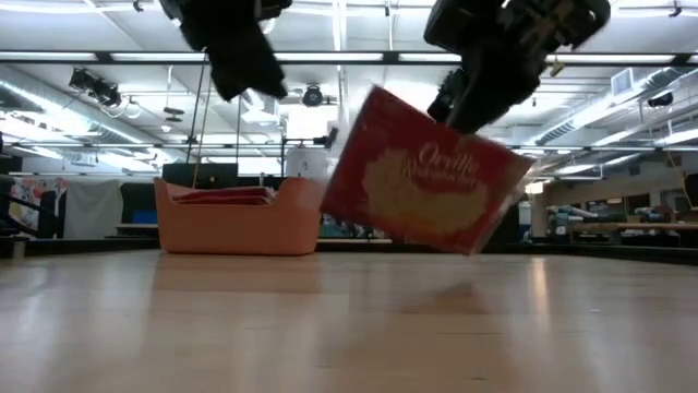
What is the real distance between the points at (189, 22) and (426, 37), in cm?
21.4
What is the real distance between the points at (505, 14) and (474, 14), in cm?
2.6
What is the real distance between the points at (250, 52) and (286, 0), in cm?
10.4
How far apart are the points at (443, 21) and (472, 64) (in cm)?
5.5
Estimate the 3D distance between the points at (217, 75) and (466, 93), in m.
0.223
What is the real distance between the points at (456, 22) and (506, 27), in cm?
4.3
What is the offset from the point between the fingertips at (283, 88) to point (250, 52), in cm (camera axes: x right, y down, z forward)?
-2.3, -2.3, -1.8
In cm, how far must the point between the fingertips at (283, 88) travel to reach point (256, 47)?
3.7
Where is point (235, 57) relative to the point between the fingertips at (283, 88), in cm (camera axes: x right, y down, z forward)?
-3.5, -2.1, -1.6
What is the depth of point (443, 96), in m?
0.387
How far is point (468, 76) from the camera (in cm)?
32.7
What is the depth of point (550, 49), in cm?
32.7
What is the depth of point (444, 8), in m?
0.308
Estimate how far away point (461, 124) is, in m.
0.286
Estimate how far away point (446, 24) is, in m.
0.322
